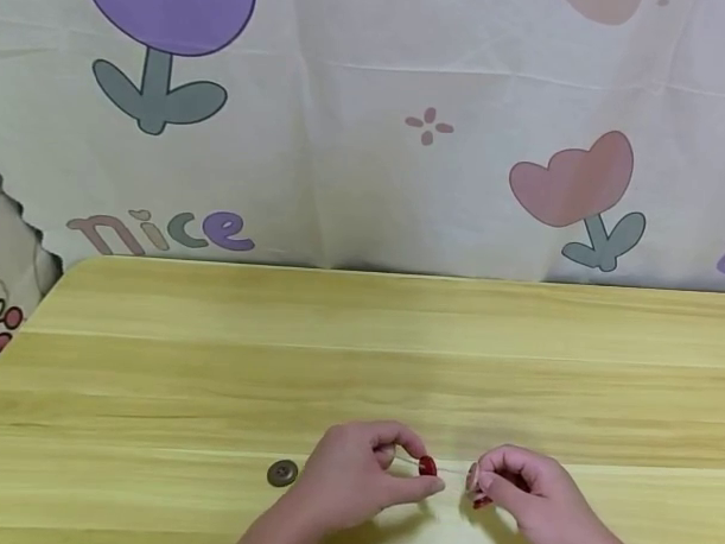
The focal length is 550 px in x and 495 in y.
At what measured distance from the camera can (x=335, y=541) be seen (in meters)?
0.477

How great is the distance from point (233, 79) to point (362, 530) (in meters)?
0.476

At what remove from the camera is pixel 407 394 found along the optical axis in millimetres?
590

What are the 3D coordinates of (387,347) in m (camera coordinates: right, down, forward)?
(0.029, 0.095, 0.633)

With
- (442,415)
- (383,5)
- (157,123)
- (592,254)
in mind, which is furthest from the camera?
(592,254)

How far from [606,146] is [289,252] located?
0.409m

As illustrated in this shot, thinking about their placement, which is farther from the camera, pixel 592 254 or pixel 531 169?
pixel 592 254

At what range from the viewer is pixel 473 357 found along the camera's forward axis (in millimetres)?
609

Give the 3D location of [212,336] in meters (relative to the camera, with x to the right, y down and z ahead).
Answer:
(-0.162, 0.081, 0.666)

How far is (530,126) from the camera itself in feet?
1.832

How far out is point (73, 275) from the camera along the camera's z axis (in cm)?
75.5

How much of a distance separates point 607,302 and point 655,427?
0.195 meters

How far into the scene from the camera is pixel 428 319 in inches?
25.91

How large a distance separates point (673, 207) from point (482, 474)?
42.5 cm

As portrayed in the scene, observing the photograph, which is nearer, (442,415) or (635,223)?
(442,415)

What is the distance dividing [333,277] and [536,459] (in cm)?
37.4

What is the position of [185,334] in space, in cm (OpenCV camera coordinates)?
(-19.2, 7.8, 67.2)

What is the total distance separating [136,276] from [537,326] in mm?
491

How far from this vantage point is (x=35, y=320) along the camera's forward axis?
0.704 m

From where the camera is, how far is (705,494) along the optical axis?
467mm

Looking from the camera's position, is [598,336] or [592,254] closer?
[598,336]

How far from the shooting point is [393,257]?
2.342ft

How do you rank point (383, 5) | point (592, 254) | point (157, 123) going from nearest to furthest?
point (383, 5) < point (157, 123) < point (592, 254)
